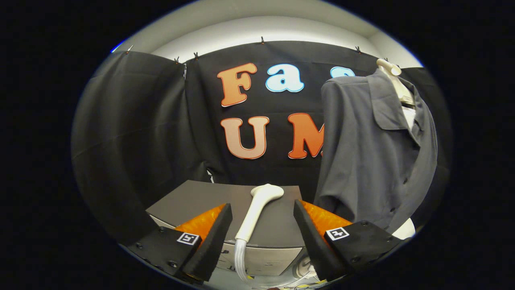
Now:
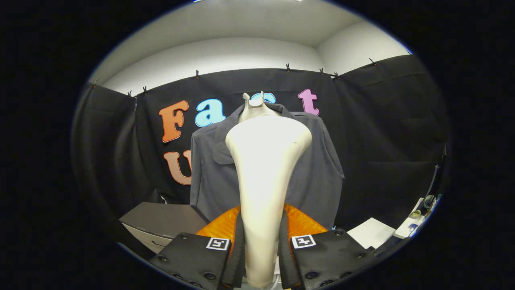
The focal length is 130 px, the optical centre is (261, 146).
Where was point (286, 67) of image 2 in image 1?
[356, 49]
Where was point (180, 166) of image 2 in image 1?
[242, 135]
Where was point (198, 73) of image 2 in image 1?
[263, 39]
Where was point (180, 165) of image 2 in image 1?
[241, 134]
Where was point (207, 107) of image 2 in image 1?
[281, 71]
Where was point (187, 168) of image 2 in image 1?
[251, 138]
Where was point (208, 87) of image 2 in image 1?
[278, 52]
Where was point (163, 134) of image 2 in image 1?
[223, 97]
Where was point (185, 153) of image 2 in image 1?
[251, 119]
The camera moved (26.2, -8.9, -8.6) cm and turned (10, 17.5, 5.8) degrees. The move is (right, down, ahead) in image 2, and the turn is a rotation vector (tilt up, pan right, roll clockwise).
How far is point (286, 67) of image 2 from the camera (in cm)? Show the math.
Match in image 1: (356, 49)
Lens distortion: too large to triangulate
Depth: about 100.4 cm
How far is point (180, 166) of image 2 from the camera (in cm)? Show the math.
Match in image 1: (242, 135)
Lens distortion: too large to triangulate
Depth: about 91.7 cm
